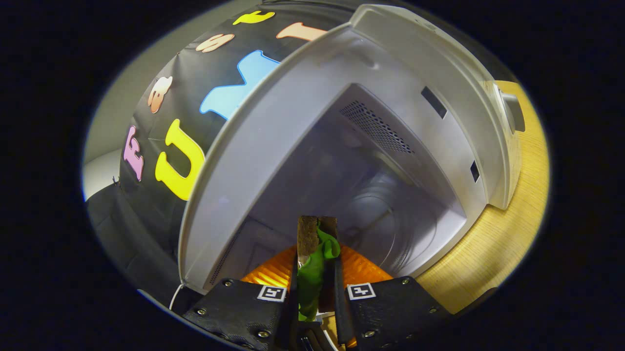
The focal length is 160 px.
From the viewpoint of this photo, the spot at pixel (184, 183) is 471 mm away.
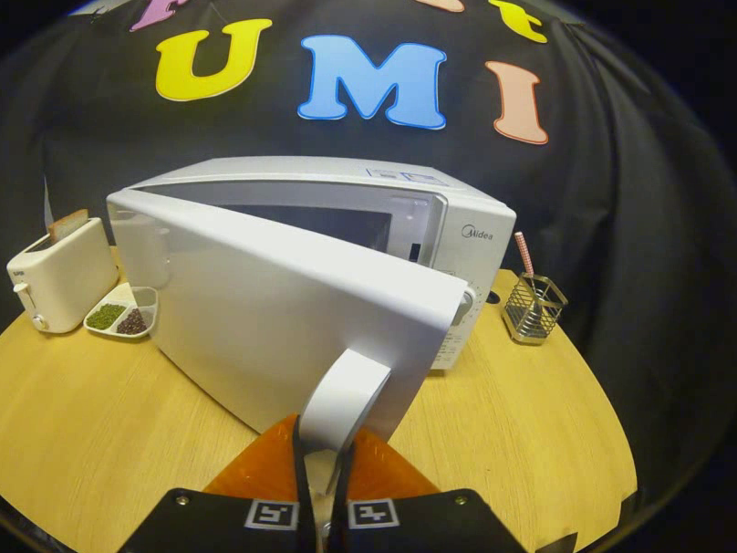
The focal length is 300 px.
From the viewpoint of this photo, the microwave at pixel (452, 238) is 256 mm away.
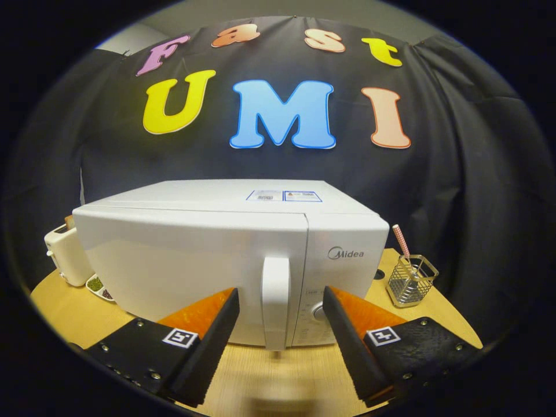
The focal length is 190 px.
From the viewpoint of this photo, the white microwave at pixel (185, 260) is 143 mm away.
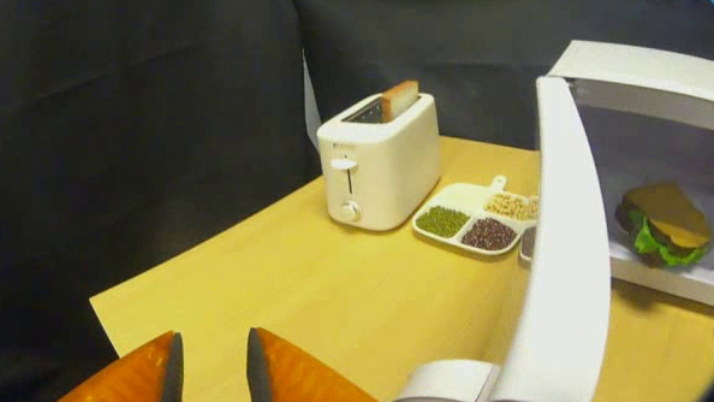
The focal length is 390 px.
From the viewpoint of this photo, the spot at pixel (262, 234) is 620 mm away.
